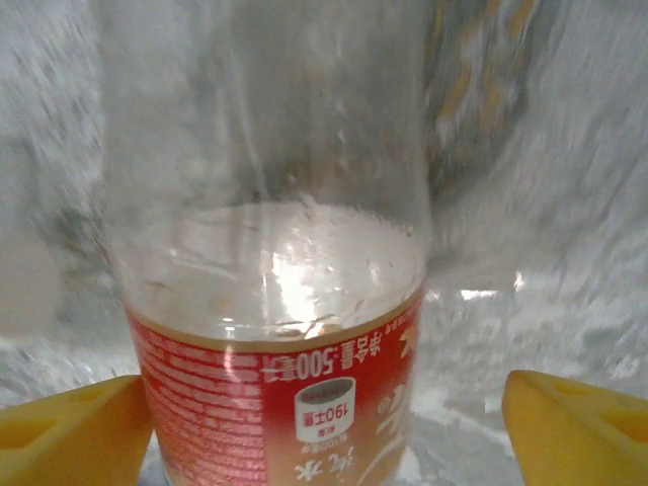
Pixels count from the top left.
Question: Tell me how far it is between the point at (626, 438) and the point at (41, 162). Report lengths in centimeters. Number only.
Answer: 15.7

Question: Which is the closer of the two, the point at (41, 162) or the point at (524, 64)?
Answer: point at (524, 64)

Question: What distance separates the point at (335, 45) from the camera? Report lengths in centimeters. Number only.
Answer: 9.8

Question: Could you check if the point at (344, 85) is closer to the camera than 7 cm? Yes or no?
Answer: No

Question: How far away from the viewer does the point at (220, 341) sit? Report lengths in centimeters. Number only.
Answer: 6.4

